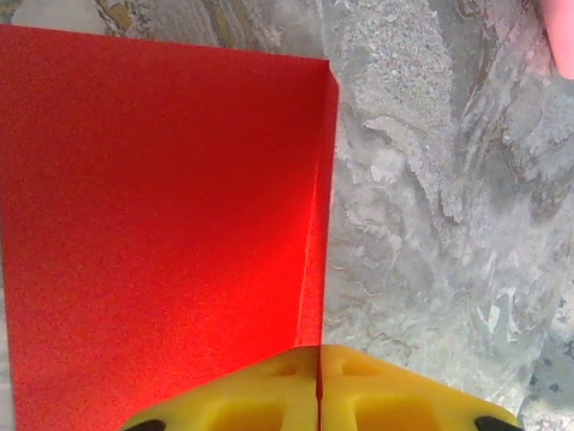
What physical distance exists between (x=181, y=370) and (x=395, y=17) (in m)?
0.141

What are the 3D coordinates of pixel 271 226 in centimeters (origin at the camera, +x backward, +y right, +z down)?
(-13.6, -0.4, 0.3)

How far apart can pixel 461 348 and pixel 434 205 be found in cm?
15.1

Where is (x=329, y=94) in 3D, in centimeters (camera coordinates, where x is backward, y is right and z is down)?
(-13.2, 1.2, -3.4)

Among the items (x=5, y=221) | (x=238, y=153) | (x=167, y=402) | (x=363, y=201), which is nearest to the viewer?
(x=167, y=402)

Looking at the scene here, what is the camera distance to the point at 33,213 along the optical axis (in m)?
0.103

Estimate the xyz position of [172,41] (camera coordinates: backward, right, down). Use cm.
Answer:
(-11.4, -2.8, -4.2)

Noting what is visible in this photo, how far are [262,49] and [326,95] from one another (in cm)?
2.3

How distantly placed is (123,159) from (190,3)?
42 millimetres

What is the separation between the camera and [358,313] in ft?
0.715

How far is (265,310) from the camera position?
0.146 meters

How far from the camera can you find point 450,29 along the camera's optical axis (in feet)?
0.649

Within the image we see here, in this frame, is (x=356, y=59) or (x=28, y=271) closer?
(x=28, y=271)

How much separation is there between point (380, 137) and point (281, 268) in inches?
2.93

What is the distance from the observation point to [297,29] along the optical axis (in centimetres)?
14.0

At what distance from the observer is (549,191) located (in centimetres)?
37.8

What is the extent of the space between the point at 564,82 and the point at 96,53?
0.333 meters

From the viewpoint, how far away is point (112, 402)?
0.131m

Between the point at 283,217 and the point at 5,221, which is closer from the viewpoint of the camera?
the point at 5,221

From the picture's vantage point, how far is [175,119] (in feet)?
0.365

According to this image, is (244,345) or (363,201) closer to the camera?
(244,345)

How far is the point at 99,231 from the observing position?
0.367 feet

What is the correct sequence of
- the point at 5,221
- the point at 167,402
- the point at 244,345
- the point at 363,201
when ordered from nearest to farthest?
1. the point at 167,402
2. the point at 5,221
3. the point at 244,345
4. the point at 363,201
